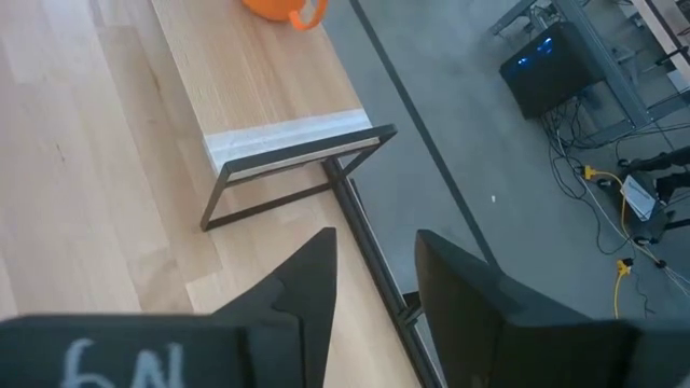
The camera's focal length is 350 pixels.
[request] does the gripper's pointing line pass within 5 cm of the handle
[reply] No
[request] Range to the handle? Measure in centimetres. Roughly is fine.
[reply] 40 cm
